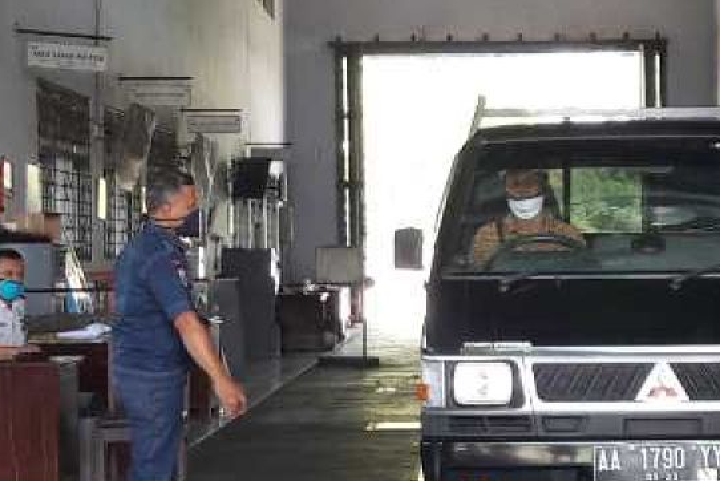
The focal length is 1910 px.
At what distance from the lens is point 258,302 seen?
27192 millimetres

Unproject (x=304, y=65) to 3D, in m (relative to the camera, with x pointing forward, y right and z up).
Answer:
(43.73, -1.26, 3.98)

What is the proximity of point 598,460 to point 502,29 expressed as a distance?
36399 millimetres

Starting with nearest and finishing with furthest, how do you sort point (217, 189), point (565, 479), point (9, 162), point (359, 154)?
point (565, 479) → point (9, 162) → point (217, 189) → point (359, 154)

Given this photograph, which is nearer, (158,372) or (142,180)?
(158,372)

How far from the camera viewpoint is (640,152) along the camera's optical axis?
8.15 m

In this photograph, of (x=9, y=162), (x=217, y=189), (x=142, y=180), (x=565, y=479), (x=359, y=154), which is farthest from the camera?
(x=359, y=154)

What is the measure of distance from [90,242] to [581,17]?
23505 millimetres

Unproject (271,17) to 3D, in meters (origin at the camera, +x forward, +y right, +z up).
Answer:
(40.93, -1.88, 4.74)

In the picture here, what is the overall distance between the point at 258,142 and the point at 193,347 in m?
30.4

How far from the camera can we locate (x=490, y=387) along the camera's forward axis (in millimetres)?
7227

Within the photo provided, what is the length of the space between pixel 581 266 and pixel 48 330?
7.59 meters

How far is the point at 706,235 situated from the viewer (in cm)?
788

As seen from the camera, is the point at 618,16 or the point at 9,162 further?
the point at 618,16

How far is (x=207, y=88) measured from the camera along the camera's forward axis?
3090cm

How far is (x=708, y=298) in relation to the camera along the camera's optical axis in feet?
24.4

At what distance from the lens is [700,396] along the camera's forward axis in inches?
285

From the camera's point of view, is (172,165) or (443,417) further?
(172,165)

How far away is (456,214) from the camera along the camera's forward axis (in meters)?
8.04

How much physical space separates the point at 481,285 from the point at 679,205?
1002mm

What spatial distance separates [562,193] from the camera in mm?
8058

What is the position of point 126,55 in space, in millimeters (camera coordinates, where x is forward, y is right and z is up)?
(23732, -2882, 2287)

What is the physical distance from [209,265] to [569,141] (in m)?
22.0
